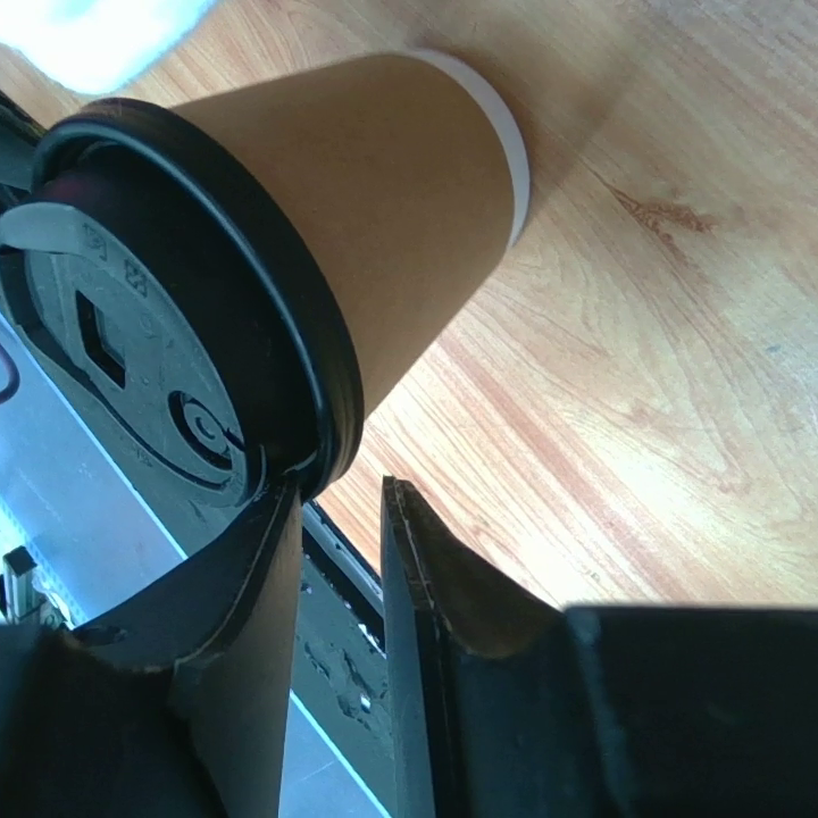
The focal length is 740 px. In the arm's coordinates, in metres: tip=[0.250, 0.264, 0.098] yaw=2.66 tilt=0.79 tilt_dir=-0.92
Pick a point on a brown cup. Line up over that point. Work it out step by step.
Brown cup: at (376, 138)
Going straight down, the gripper lands at: (551, 341)
Error right in the image ≈ -0.014 m
Error up in the image ≈ 0.063 m
Image right, in the arm's axes = (cos(yaw), sin(yaw)) = (cos(2.66), sin(2.66)) = (-0.886, 0.463)
Image up, in the arm's axes = (-sin(yaw), cos(yaw)) = (-0.463, -0.886)
Move = error right × image right + error up × image up = -0.014 × (-0.886, 0.463) + 0.063 × (-0.463, -0.886) = (-0.017, -0.062) m
New position = tip + move = (0.250, 0.264) + (-0.017, -0.062) = (0.233, 0.202) m
Distance to move = √((-0.017)² + (-0.062)²) = 0.064 m
Already lined up (within 0.02 m)? 0.064 ≥ 0.02, so no
